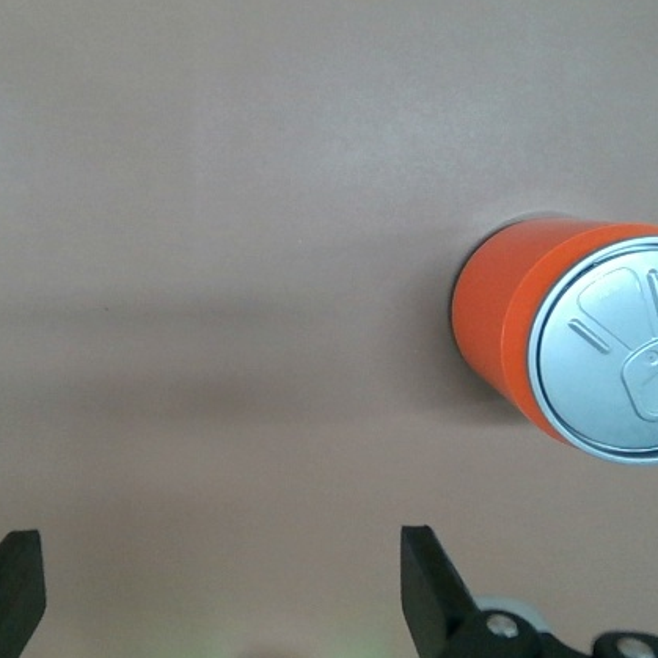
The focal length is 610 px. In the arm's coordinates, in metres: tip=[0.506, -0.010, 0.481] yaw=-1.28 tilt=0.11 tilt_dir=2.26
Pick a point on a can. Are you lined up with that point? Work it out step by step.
Can: pixel (616, 332)
Where the gripper would land: (295, 298)
Offset right in the picture ≈ 0.232 m
Offset up in the picture ≈ 0.005 m (as if seen from straight overhead; perspective puts the point's pixel below the landing spot)
Picture right, in the arm's axes = (cos(yaw), sin(yaw)) = (cos(-1.28), sin(-1.28)) = (0.287, -0.958)
Picture up, in the arm's axes = (-sin(yaw), cos(yaw)) = (0.958, 0.287)
Move = offset right × picture right + offset up × picture up = 0.232 × (0.287, -0.958) + 0.005 × (0.958, 0.287) = (0.071, -0.221) m
New position = tip + move = (0.506, -0.010) + (0.071, -0.221) = (0.577, -0.231) m
Length of the move = √(0.071² + (-0.221)²) = 0.232 m
Lined up (within 0.02 m)? 0.232 ≥ 0.02, so no
